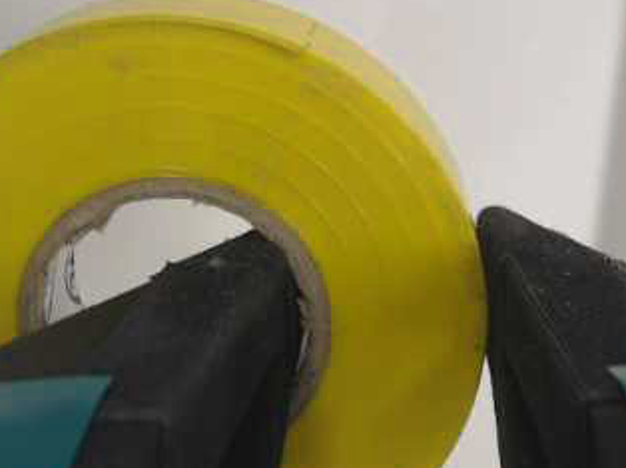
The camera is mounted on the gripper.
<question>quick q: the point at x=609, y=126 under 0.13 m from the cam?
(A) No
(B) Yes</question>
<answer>A</answer>
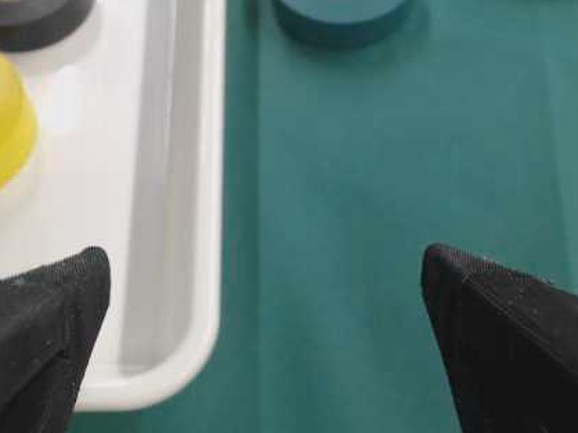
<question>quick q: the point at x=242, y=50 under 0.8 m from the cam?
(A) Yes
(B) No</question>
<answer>A</answer>
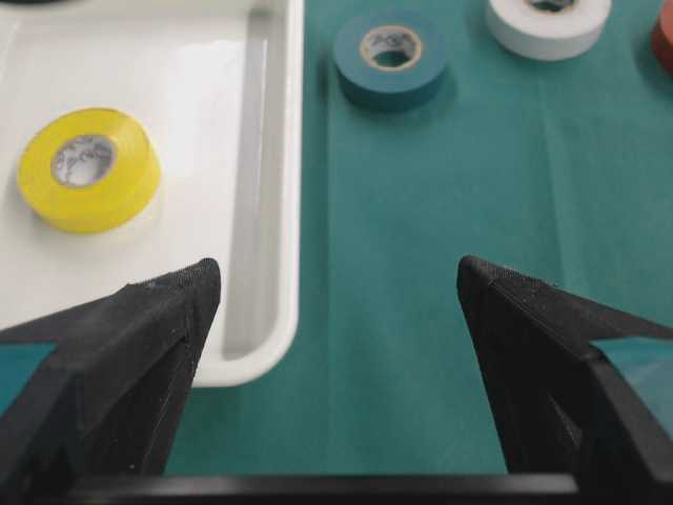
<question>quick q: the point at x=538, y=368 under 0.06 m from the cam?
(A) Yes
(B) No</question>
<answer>B</answer>
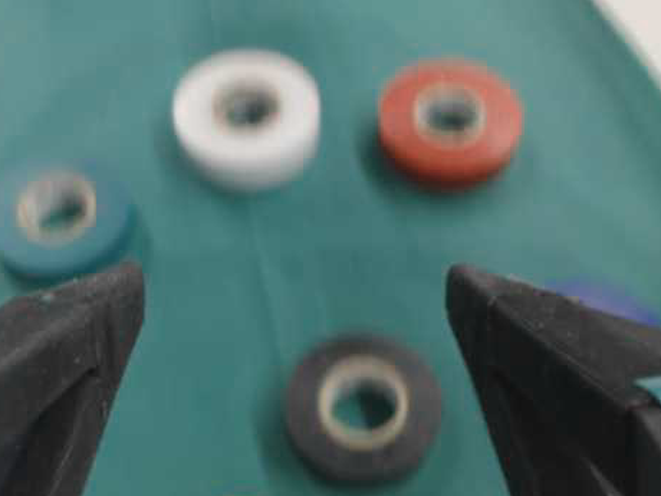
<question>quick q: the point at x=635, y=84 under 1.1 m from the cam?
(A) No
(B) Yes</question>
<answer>B</answer>
